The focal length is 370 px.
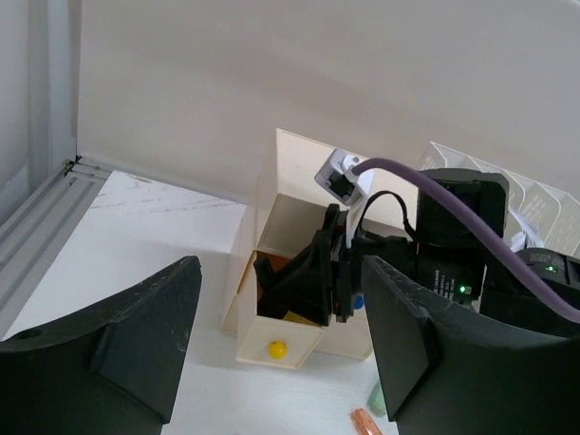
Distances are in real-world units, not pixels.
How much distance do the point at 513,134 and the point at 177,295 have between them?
2.662ft

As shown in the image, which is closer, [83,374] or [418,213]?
[83,374]

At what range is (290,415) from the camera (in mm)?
448

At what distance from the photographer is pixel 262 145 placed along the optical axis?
2.399ft

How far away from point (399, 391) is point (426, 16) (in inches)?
26.42

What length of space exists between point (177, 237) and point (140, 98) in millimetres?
264

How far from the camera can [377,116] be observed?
2.321 ft

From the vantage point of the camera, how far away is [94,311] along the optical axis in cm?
9.0

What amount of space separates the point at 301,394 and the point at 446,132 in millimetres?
558

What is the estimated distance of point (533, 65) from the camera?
66.5 cm

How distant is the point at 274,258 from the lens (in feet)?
1.418

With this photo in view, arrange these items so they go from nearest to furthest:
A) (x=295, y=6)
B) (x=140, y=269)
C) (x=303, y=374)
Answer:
(x=303, y=374) → (x=140, y=269) → (x=295, y=6)

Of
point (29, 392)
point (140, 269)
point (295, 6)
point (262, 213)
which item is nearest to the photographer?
point (29, 392)

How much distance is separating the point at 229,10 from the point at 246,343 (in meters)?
0.511

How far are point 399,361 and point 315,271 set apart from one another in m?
0.252

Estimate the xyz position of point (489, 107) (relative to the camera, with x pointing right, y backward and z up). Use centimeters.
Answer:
(38.3, -70.8, 21.1)

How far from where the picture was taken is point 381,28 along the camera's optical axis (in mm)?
621

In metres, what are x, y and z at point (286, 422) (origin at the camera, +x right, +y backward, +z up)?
(-0.005, -0.440, -0.246)

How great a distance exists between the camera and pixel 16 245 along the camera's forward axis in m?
0.517

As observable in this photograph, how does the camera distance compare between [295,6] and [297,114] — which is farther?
[297,114]

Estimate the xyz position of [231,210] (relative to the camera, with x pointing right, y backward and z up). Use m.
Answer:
(-0.117, -0.743, 0.014)

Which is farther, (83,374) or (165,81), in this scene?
(165,81)

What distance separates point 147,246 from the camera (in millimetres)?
586
